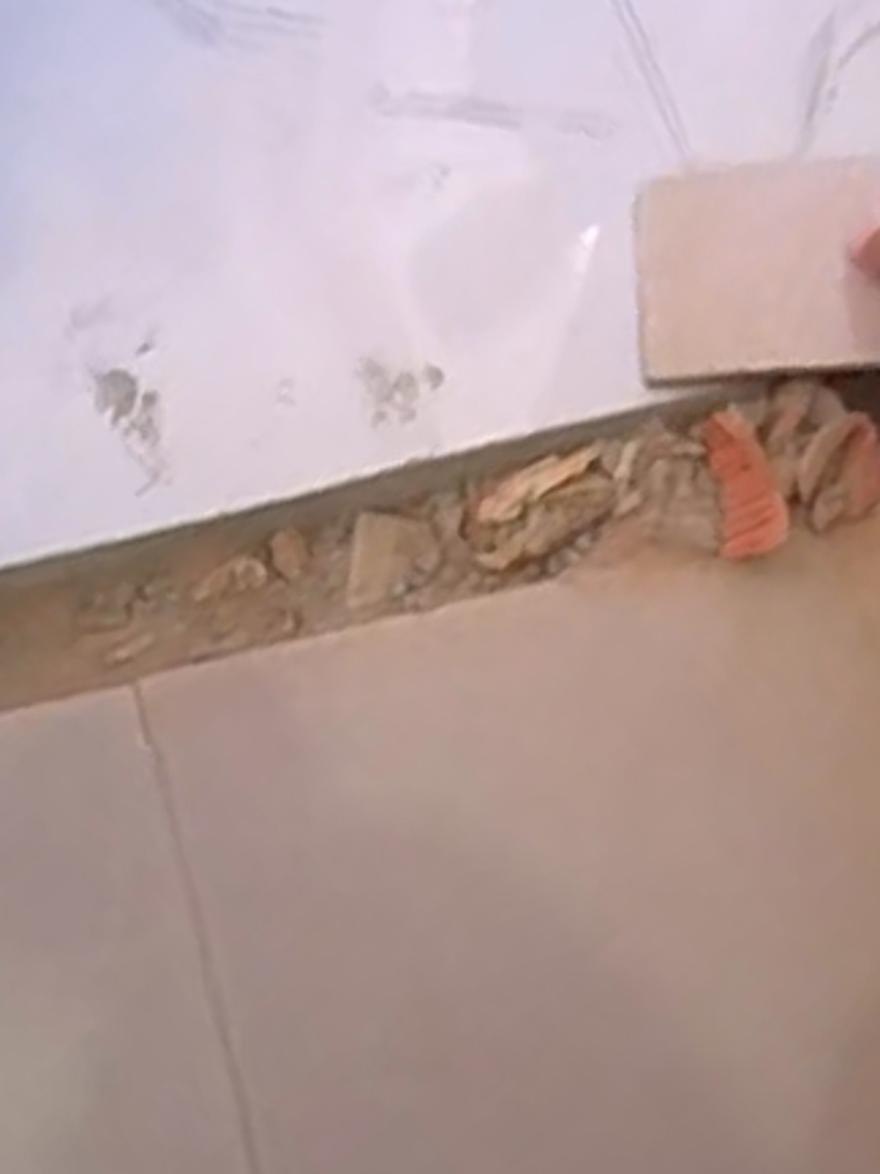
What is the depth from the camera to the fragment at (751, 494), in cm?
66.2
